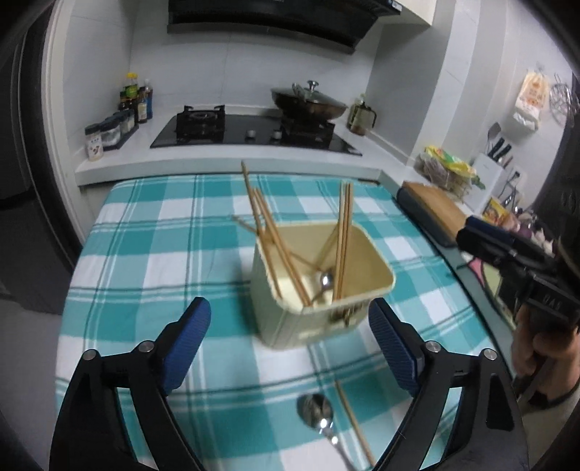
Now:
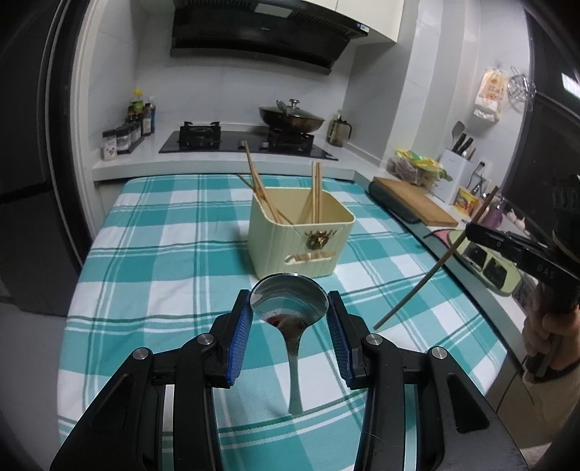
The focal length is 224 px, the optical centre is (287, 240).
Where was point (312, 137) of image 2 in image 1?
[332, 126]
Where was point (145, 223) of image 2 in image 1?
[127, 251]
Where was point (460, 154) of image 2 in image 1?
[496, 161]
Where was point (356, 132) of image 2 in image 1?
[381, 120]
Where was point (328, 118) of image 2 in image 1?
[350, 102]
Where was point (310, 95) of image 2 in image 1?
[330, 76]
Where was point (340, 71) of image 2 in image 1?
[365, 51]
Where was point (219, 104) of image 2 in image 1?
[225, 85]
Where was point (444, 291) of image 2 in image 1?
[470, 337]
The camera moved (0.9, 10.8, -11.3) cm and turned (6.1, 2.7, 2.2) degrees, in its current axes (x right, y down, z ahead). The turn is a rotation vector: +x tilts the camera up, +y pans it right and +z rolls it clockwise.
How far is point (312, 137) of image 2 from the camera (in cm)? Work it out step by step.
In image 1: (332, 126)
Lens distortion: too large to triangulate
Estimated depth ≈ 98.6 cm
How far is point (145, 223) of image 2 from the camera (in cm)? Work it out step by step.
In image 1: (127, 251)
Lens distortion: too large to triangulate
Estimated depth ≈ 44.1 cm
